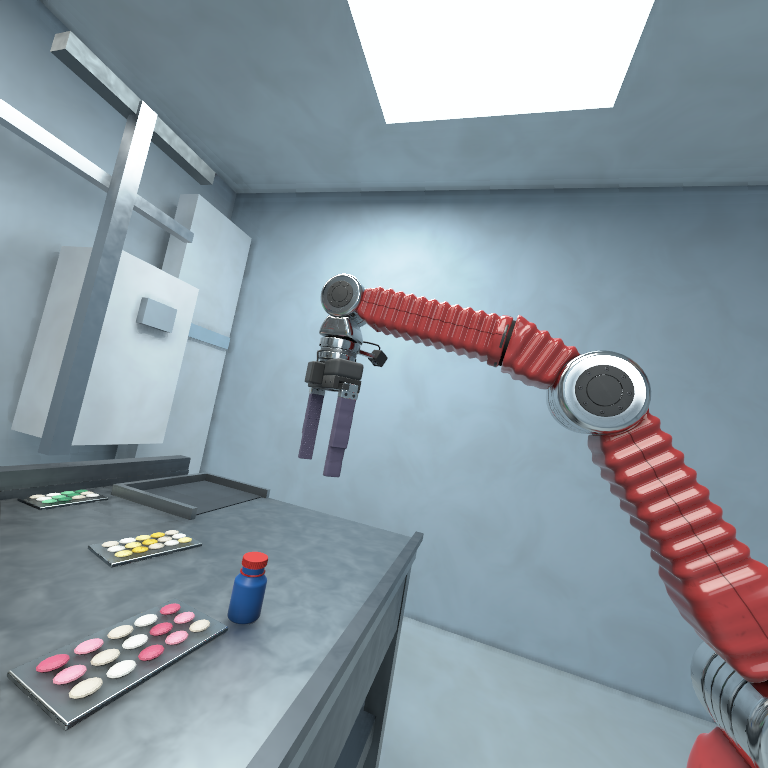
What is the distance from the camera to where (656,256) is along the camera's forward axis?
88.39 inches

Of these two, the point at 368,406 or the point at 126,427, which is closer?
the point at 126,427

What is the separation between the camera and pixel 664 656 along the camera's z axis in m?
1.956

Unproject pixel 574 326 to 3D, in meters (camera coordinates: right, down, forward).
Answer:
(1.246, -0.376, 2.318)

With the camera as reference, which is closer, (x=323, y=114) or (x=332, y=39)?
(x=332, y=39)

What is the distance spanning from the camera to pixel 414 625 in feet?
7.434

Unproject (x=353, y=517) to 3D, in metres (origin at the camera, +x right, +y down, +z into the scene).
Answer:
(-0.218, 0.956, 2.538)

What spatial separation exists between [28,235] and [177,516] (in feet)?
6.319

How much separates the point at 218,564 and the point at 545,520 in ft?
6.540

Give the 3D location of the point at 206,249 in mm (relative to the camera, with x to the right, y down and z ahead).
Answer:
(-1333, -1010, 2660)

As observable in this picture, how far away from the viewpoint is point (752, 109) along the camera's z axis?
172.0 cm

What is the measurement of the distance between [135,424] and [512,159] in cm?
286.9

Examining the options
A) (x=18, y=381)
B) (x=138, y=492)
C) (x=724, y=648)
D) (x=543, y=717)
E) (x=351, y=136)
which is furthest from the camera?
(x=351, y=136)

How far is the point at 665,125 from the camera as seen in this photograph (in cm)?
187.9

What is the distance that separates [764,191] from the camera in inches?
84.09

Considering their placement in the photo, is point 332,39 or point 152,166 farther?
point 152,166

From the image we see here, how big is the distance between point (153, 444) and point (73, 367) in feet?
3.429

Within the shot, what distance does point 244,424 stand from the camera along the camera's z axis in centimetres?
289.0

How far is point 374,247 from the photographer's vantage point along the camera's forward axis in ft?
9.172

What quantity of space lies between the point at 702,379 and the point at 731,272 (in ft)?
2.215

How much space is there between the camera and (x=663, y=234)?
2252 millimetres

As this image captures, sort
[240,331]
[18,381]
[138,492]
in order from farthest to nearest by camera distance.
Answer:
[240,331] > [18,381] > [138,492]

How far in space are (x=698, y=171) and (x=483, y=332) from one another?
266.3 cm
